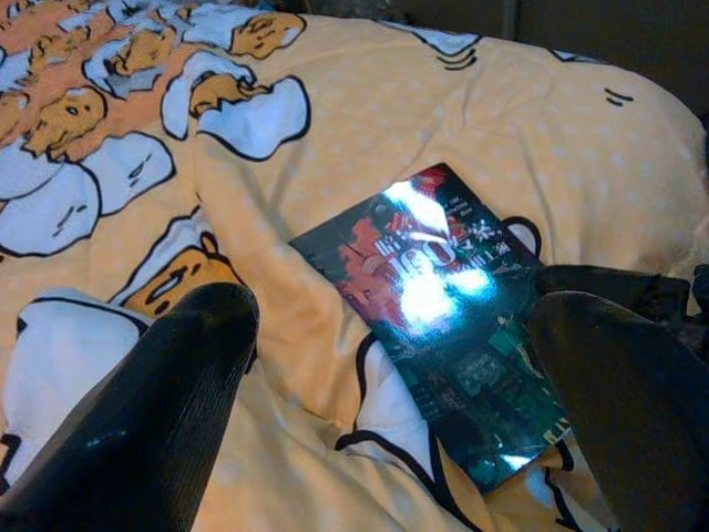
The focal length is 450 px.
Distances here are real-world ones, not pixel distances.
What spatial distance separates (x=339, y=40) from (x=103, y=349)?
431 mm

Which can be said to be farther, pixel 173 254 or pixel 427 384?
pixel 173 254

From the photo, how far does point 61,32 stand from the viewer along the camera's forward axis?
2.428ft

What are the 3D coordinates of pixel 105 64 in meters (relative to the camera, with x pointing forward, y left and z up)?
(0.621, 0.347, 0.277)

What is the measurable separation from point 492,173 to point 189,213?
248mm

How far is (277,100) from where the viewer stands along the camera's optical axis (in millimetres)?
452

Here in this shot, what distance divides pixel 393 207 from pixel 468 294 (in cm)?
8.7

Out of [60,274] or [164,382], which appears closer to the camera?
[164,382]

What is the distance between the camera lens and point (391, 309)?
0.288m

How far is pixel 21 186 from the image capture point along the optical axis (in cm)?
48.1

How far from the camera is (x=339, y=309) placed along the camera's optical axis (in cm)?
27.0

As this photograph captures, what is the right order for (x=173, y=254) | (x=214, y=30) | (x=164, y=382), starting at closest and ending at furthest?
(x=164, y=382), (x=173, y=254), (x=214, y=30)

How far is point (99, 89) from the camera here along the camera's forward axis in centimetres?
58.0

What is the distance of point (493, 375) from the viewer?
263 mm

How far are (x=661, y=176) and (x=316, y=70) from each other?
34.3 centimetres

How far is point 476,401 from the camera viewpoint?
25.5 centimetres

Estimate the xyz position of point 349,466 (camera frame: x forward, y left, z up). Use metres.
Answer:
(0.215, 0.003, -0.097)

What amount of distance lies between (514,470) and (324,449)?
0.336 ft

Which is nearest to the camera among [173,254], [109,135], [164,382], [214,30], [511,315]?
[164,382]

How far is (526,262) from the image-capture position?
0.992ft

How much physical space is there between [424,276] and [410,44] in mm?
309

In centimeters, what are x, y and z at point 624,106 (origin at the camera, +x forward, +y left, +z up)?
(38.0, -23.1, 13.4)
